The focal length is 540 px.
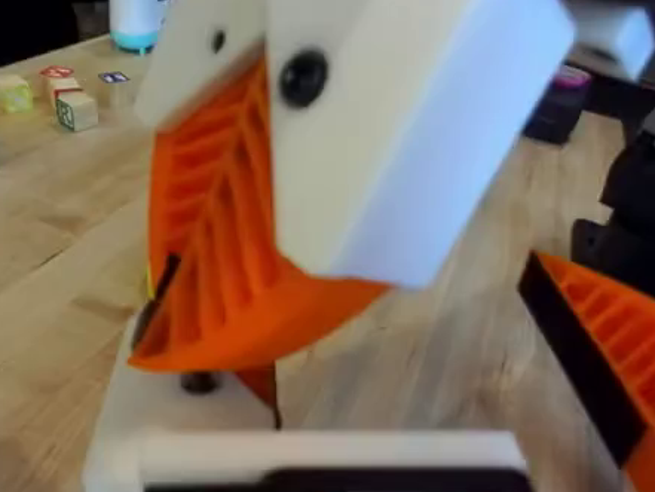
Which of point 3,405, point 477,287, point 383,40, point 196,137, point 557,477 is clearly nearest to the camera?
point 383,40

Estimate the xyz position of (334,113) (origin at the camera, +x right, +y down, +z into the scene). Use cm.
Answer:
(0.1, -2.4, 9.7)

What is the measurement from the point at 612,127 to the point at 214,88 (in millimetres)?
849

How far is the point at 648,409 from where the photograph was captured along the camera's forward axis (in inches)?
4.69

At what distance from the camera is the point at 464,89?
91 millimetres

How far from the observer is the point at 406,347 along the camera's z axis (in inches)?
15.64

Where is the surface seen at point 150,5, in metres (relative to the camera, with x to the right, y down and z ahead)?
(-0.248, -0.338, 0.738)

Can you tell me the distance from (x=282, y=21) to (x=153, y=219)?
7.5 centimetres

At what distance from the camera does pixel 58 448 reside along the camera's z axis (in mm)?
281

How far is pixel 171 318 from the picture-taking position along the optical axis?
5.03 inches

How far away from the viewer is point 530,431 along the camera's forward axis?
14.14 inches

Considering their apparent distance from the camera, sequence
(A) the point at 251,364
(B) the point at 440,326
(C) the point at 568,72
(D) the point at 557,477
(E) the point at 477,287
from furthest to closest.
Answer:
1. (C) the point at 568,72
2. (E) the point at 477,287
3. (B) the point at 440,326
4. (D) the point at 557,477
5. (A) the point at 251,364

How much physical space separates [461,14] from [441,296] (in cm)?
38.0

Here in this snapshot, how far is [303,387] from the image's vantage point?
0.348 m

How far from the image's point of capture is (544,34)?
0.094 meters

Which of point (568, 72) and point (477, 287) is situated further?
point (568, 72)

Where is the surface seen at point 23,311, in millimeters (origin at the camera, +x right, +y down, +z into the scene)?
(-207, 45, 350)

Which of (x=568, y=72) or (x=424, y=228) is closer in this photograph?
(x=424, y=228)

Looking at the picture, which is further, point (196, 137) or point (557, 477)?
point (557, 477)

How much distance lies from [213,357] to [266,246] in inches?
1.02

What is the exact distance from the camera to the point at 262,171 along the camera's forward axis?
116mm

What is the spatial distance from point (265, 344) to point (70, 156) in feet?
1.569

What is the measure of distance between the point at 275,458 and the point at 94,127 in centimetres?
57.3
